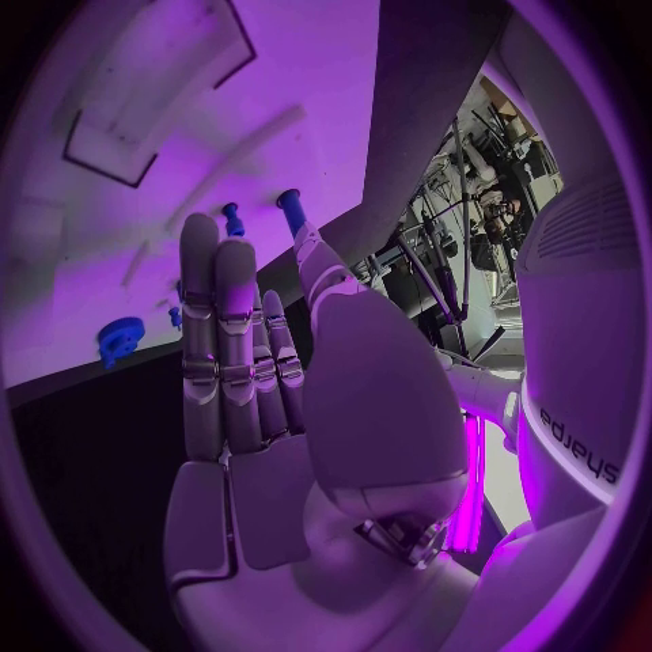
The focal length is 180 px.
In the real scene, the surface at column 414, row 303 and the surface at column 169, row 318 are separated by 1535 millimetres, point to point.
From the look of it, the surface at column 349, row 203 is 218 millimetres from the camera.
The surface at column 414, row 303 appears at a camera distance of 1373 millimetres.
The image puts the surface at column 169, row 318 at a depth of 204 millimetres.
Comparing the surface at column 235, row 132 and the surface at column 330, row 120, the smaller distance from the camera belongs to the surface at column 235, row 132.
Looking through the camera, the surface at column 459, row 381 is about 353 millimetres away.
